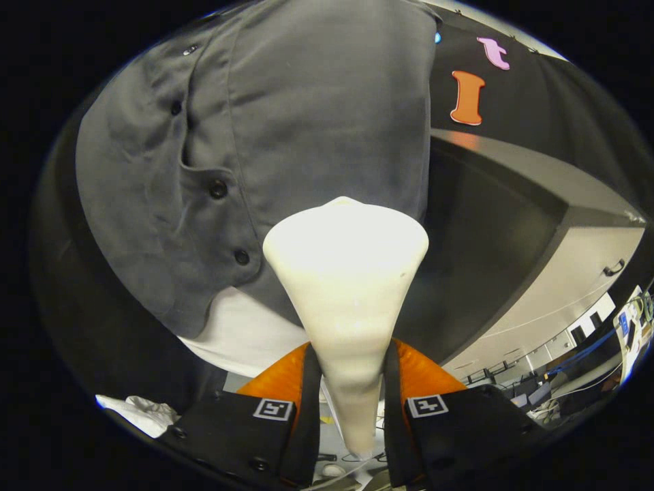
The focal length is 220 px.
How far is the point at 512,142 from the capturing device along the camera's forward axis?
0.660 meters

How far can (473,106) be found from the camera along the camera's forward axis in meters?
0.588

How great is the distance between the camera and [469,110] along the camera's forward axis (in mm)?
607

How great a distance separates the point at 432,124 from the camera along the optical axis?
684 mm

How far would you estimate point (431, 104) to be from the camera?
0.619 metres

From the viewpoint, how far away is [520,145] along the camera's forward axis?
0.658m
